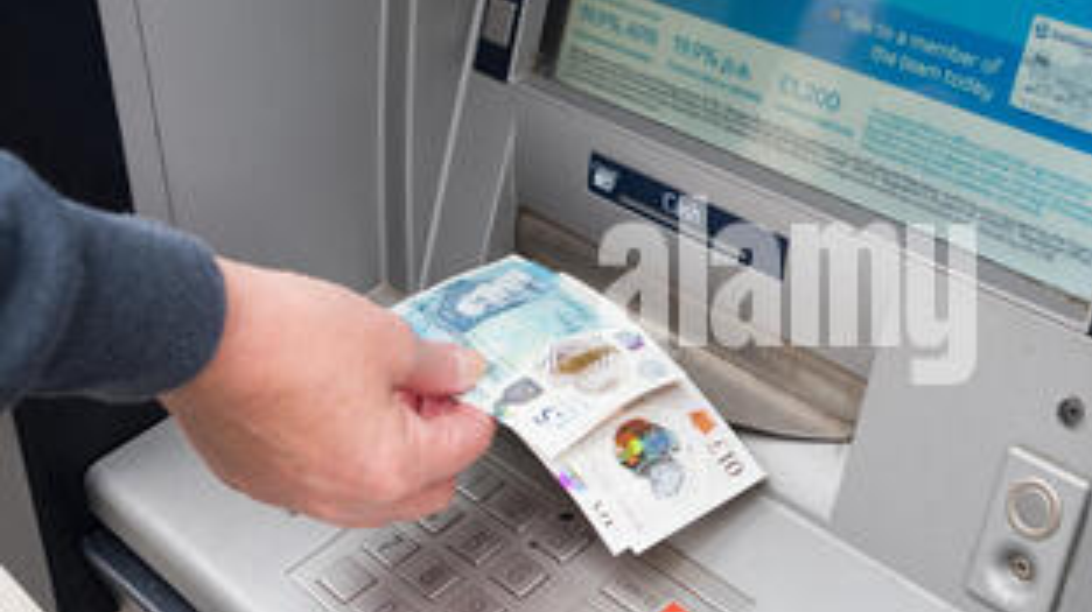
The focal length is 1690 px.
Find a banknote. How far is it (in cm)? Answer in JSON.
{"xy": [589, 400], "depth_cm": 57.4}
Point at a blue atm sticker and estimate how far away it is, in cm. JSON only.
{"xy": [687, 215], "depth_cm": 61.7}
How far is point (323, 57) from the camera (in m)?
0.641
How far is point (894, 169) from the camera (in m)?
0.575
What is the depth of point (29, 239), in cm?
43.5
